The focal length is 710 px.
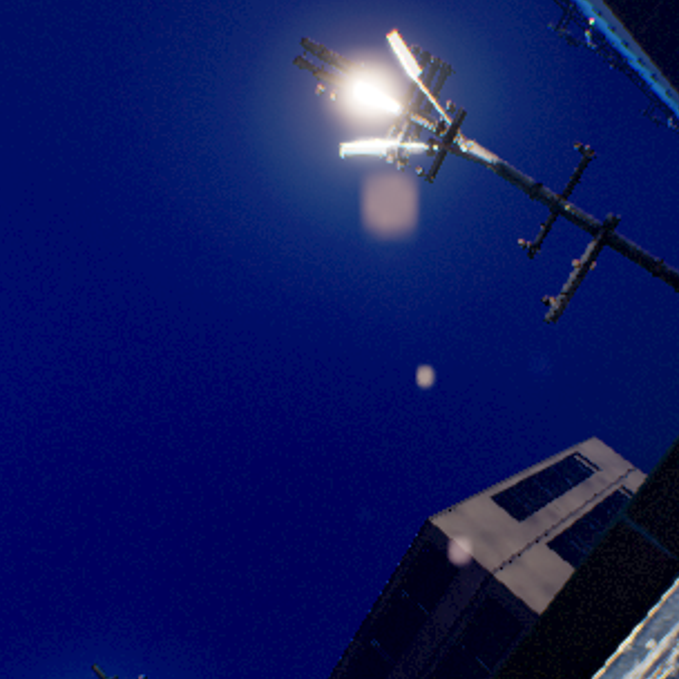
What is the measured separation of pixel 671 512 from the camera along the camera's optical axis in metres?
10.4

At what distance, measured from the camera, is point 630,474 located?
37498 mm

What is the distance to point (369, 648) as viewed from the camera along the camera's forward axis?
27.6m

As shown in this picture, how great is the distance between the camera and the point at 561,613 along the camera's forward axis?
11.5m

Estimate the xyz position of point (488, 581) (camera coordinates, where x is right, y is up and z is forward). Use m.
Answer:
(5.26, -8.55, 23.55)

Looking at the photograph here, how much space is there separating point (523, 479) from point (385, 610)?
30.1 feet

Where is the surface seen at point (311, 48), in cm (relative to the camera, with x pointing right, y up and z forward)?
(-29, 435, 1208)

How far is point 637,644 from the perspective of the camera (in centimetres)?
794

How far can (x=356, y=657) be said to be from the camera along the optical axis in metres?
27.9

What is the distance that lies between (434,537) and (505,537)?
10.5 feet

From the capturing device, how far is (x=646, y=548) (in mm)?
10595

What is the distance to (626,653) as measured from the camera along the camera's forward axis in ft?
27.8

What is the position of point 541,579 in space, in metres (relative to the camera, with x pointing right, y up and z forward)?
(7.44, -8.83, 24.34)

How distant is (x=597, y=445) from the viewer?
39216mm
